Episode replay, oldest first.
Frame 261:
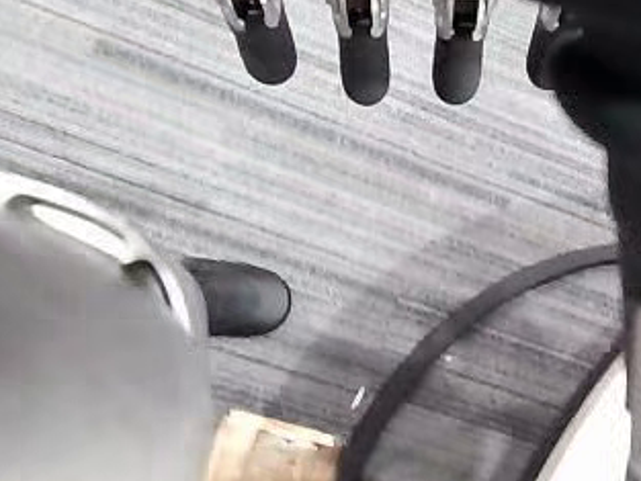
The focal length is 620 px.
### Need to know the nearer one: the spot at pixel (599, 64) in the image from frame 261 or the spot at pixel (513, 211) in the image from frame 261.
spot at pixel (599, 64) in the image from frame 261

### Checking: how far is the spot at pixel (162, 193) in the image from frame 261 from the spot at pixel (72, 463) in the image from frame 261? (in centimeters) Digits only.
39.2

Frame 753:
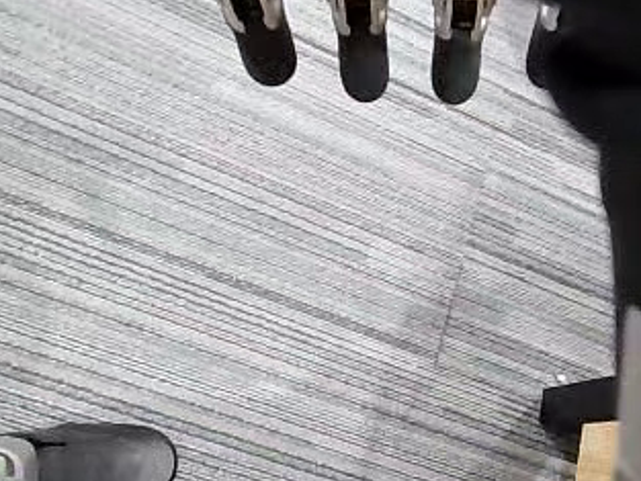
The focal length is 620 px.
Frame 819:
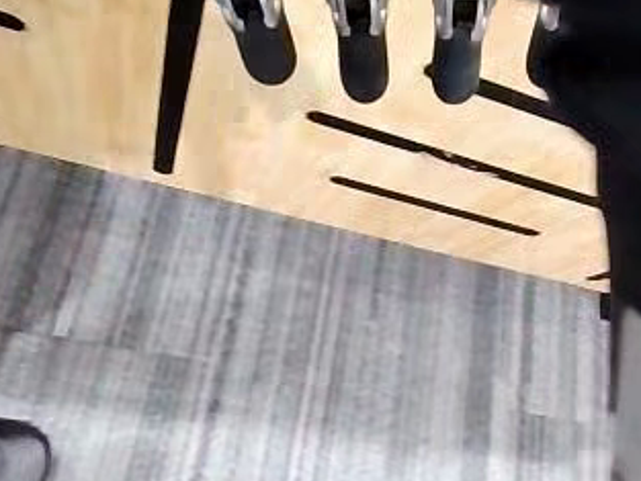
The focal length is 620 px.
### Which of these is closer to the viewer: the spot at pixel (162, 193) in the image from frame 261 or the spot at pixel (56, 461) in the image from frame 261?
spot at pixel (56, 461) in the image from frame 261

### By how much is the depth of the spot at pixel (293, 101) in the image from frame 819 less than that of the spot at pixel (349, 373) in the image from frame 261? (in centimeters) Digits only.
9.2

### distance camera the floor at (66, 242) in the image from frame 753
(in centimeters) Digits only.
58.9

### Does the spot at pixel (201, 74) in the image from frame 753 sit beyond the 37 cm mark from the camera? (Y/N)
Y

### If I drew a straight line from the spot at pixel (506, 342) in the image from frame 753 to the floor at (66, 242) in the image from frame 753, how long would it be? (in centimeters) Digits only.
42.9

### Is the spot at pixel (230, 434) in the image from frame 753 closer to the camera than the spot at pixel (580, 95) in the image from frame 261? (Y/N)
N

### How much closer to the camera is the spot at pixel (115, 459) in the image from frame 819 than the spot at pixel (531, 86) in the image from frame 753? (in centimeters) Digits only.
12.5

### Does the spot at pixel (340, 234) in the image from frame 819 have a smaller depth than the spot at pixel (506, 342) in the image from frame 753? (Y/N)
N

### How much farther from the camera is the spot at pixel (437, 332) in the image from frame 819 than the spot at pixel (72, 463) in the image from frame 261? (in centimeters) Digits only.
55.4

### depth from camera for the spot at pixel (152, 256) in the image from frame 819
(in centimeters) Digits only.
67.0

